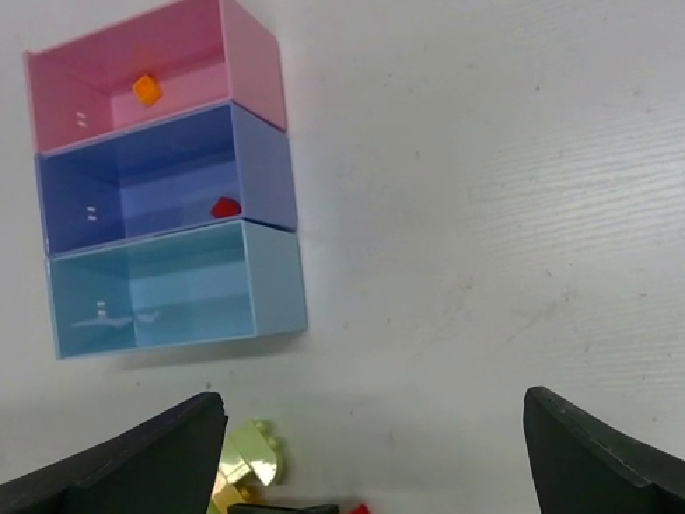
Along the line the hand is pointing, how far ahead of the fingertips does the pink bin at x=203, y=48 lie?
34.1 centimeters more.
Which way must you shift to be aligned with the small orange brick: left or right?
Left, judging by the image.
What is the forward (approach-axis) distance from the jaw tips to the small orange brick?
That'd be 34.5 centimeters.
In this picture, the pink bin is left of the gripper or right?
Left.
